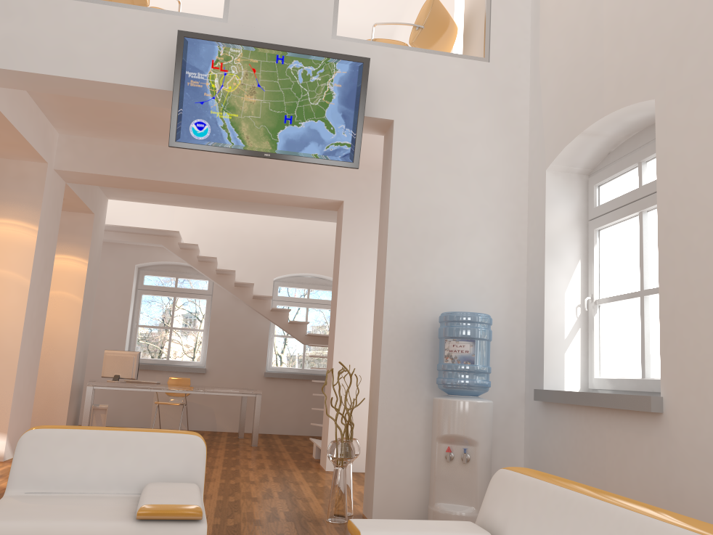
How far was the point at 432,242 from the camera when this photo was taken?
4911 millimetres

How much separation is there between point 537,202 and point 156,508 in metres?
3.50

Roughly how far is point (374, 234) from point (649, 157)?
145 inches

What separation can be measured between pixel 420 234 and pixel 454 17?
1864 mm

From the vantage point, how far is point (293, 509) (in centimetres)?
480

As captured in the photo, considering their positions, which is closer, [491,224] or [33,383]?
[491,224]

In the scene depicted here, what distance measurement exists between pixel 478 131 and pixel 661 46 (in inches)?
68.0

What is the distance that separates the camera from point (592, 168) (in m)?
4.81

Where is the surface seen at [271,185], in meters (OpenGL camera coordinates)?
(-0.96, 0.93, -7.27)

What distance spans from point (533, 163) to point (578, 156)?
0.45 m

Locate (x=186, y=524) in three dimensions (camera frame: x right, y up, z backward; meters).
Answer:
(-0.71, -1.08, -2.71)

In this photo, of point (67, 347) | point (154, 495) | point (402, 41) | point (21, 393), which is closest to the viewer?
point (154, 495)

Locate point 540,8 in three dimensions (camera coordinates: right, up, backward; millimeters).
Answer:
(1488, 2096, -5201)

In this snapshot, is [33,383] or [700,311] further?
[33,383]

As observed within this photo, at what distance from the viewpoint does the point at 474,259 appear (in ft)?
16.2

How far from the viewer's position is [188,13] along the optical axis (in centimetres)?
486

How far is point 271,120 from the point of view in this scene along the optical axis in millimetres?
4702

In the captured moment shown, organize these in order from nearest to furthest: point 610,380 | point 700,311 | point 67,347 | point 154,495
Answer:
point 154,495 < point 700,311 < point 610,380 < point 67,347

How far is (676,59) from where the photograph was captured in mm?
3417

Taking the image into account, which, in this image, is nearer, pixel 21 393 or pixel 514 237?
pixel 514 237

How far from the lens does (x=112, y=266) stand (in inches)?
418

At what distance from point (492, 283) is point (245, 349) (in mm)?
6660

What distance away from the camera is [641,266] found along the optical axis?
4.12 metres
